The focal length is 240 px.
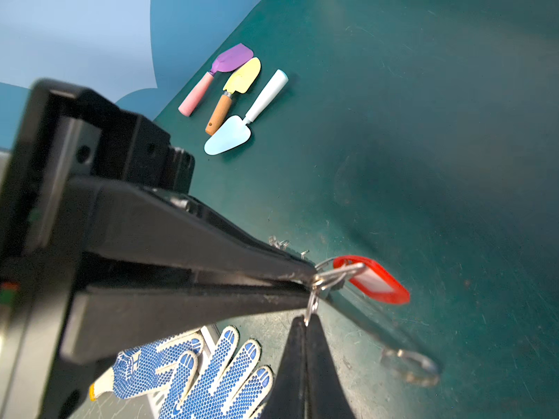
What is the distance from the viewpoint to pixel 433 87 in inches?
12.52

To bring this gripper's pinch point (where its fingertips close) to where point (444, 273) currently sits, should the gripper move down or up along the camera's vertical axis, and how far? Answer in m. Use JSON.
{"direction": "down", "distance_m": 0.026}

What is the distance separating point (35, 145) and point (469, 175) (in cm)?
36.9

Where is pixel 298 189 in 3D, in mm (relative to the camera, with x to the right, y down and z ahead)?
(33, -31, 375)

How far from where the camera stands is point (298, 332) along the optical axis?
3.36 inches

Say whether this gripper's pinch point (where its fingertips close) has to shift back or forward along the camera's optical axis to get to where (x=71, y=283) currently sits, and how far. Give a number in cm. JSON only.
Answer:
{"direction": "back", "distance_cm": 2.4}

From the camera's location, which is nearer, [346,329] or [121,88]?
[346,329]

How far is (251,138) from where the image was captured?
17.66 inches

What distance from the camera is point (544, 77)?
25.7 centimetres

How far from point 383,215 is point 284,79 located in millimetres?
286

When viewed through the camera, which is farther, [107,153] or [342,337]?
[342,337]

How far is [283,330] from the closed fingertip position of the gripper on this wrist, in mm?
258

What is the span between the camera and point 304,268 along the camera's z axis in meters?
0.104

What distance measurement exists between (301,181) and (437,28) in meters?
0.321

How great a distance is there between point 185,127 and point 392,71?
0.438m

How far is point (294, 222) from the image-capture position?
0.364 metres

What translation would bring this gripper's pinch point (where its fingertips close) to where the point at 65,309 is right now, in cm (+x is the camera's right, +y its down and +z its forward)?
(-6.7, -1.8, -2.4)

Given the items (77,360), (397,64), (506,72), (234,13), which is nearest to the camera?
(77,360)

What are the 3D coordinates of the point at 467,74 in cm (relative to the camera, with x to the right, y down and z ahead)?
(27.1, -18.2, 30.0)

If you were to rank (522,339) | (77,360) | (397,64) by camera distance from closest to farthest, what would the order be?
(77,360), (522,339), (397,64)

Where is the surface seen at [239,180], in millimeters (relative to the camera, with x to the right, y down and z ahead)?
(-69, -51, 433)

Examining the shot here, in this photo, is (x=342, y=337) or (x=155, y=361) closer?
(x=342, y=337)

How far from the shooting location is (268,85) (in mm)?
422

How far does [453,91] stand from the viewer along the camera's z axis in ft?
0.995

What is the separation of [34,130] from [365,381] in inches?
13.14

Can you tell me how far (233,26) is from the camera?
58.3cm

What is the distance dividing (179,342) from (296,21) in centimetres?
60.6
